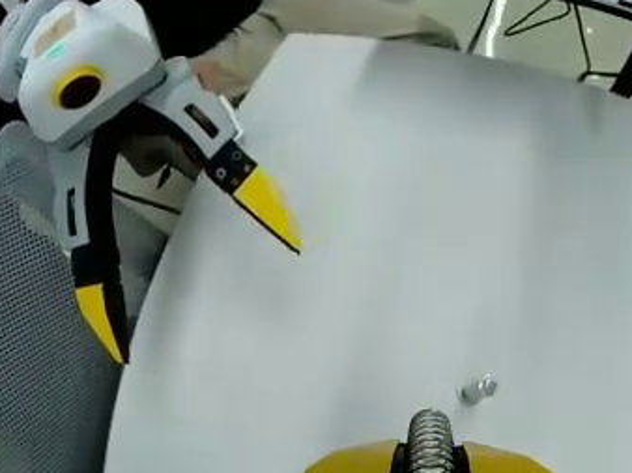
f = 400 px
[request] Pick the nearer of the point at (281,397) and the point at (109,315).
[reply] point at (109,315)
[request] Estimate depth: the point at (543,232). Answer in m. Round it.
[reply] 0.26
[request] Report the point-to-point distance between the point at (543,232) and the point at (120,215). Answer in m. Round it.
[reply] 0.33
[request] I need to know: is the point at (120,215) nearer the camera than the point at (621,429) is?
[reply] no
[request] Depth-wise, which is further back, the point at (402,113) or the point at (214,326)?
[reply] point at (402,113)
